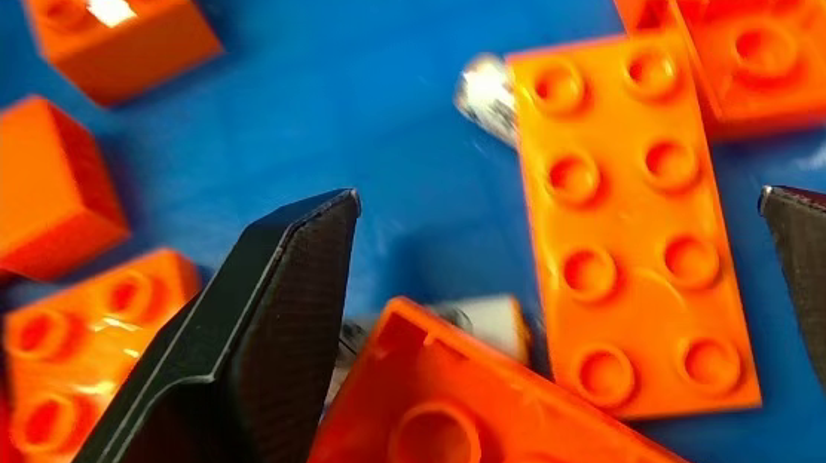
Is the battery nearer to the camera than the orange bricks, or the other way round? -> From the camera's viewpoint, the closer of the orange bricks and the battery is the orange bricks.
I'd like to know the width of the orange bricks. Give it in cm. -> Edge to edge, the orange bricks spans 3.1 centimeters.
Please tell me how long the orange bricks is. Give it in cm. -> Physically, the orange bricks is about 6.2 centimeters in length.
